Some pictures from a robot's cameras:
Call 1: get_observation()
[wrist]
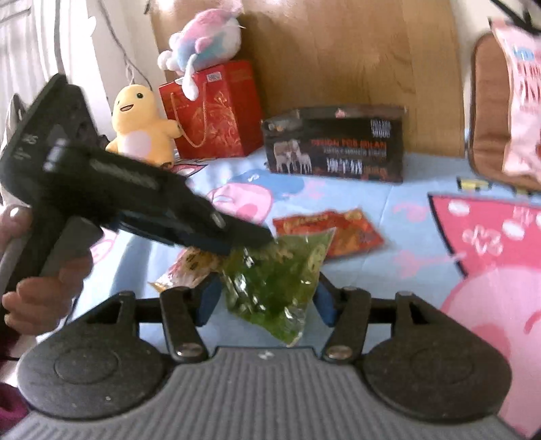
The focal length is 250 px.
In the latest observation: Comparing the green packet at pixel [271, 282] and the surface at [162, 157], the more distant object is the surface at [162, 157].
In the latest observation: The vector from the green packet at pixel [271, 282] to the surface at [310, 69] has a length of 0.438 meters.
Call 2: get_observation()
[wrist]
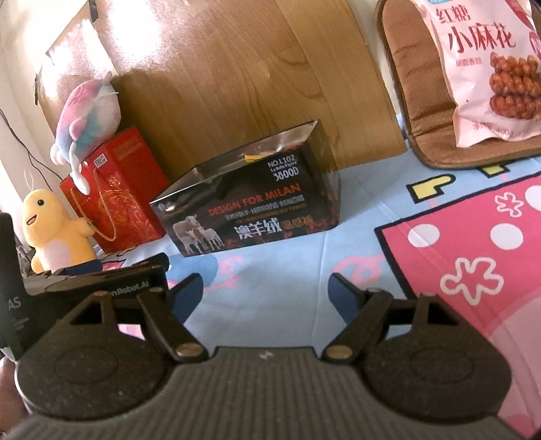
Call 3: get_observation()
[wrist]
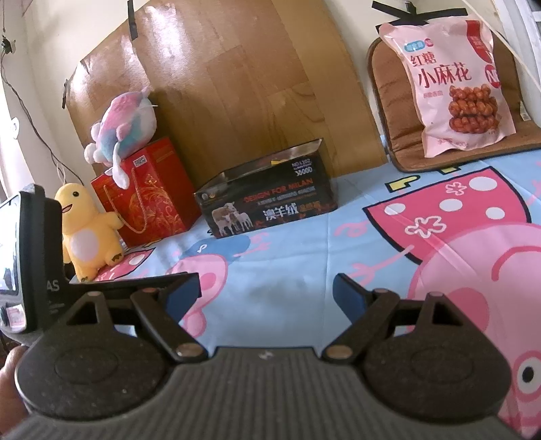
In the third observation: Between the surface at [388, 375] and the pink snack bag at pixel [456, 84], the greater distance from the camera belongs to the pink snack bag at pixel [456, 84].
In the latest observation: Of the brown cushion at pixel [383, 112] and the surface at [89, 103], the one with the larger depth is the surface at [89, 103].
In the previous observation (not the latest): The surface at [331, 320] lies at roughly 0.144 meters from the camera.
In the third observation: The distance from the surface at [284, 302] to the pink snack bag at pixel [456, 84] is 0.385 meters.
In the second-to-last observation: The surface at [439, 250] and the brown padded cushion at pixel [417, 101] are 0.246 meters apart.
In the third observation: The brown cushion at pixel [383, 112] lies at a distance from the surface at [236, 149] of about 0.303 meters.
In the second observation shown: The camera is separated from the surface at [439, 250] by 0.144 meters.
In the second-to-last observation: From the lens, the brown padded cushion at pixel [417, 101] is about 0.280 meters away.
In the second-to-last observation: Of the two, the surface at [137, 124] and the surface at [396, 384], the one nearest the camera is the surface at [396, 384].
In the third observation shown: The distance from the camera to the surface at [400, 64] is 0.337 meters.
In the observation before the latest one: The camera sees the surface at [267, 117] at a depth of 0.362 meters.
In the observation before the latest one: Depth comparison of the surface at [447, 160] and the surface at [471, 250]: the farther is the surface at [447, 160].
